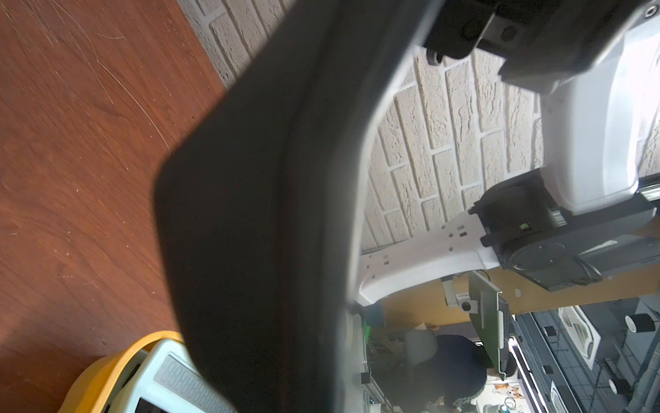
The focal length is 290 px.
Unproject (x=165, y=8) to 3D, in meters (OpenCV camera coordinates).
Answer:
(-0.246, -0.274, 0.426)

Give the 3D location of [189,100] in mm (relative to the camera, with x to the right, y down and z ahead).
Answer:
(-211, -147, 424)

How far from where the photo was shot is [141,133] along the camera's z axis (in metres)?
0.32

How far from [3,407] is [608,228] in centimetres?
57.3

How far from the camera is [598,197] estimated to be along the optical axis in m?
0.37

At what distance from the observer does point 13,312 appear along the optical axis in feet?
0.54

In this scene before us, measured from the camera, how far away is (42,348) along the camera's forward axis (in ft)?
0.57

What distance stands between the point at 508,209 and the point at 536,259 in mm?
71

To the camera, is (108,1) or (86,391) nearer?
(86,391)

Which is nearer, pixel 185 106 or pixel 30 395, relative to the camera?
pixel 30 395

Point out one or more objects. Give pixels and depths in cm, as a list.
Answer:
- storage box (76, 394): 16.6 cm

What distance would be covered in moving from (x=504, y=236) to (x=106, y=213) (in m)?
0.47

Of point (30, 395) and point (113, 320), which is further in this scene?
point (113, 320)

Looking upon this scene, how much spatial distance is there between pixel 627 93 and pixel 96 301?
1.594 feet

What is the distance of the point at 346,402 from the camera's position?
0.269ft

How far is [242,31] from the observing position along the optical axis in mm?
534

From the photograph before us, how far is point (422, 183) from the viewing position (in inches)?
28.25

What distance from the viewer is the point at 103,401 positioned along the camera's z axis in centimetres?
14.9
